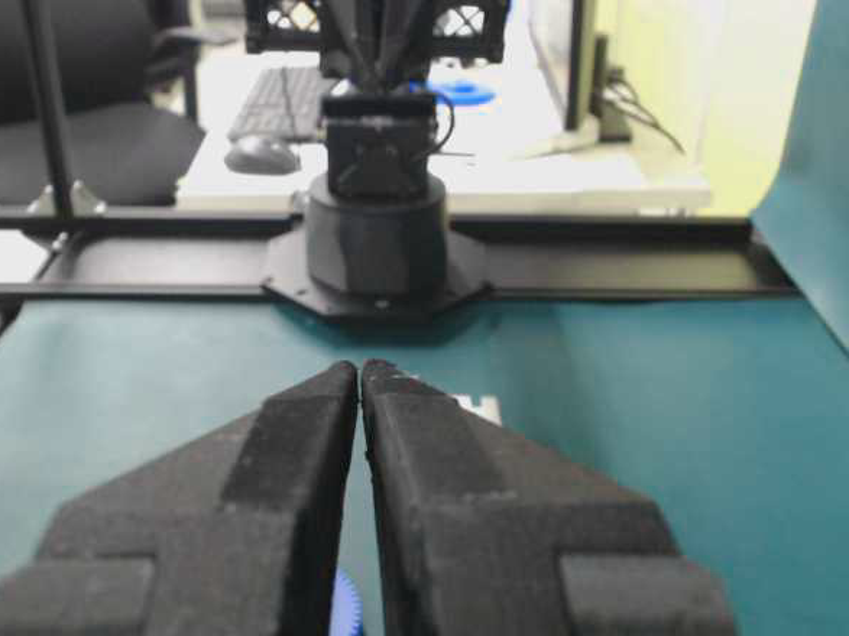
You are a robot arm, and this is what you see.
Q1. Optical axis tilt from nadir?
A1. 62 degrees

